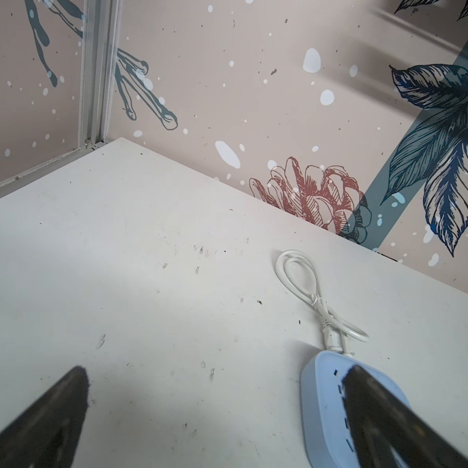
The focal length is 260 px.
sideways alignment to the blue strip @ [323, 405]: right: 9.1 cm
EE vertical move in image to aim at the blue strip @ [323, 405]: down
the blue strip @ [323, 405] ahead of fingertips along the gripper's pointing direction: 6.9 cm
